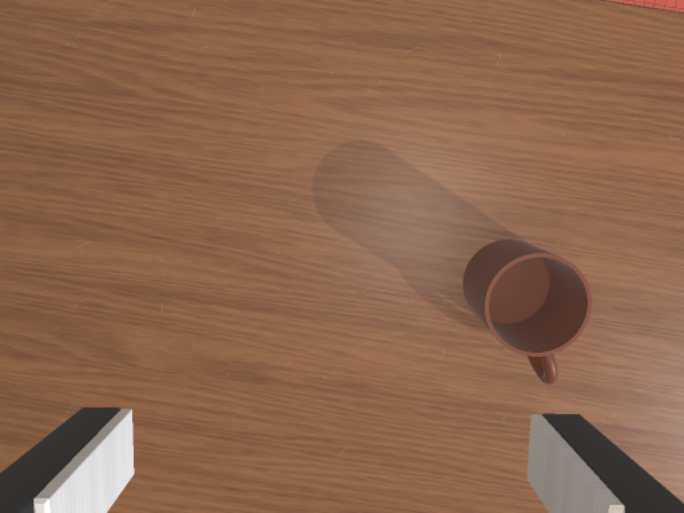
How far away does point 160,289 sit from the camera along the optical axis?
483mm

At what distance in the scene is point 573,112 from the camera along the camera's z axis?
0.45m

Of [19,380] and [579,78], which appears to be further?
[19,380]

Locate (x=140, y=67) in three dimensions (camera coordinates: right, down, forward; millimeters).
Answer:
(-167, -157, 455)

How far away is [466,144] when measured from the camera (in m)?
0.46

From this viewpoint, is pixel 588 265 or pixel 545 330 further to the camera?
pixel 588 265

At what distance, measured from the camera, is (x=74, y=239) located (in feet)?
1.57

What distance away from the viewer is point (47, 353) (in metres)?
0.49

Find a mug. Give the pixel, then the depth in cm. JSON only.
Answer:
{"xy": [528, 301], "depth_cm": 47.1}

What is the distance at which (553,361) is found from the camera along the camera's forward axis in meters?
0.41

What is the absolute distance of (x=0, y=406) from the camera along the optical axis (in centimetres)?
50.3

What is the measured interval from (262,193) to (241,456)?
242 millimetres

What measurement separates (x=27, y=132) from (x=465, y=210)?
378mm

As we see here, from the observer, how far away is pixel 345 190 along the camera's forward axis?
465 millimetres

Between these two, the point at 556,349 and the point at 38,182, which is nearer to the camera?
the point at 556,349

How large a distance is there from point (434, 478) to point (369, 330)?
152mm

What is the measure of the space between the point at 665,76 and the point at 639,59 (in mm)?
26

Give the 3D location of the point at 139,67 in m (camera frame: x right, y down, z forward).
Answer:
(-0.168, -0.157, 0.455)
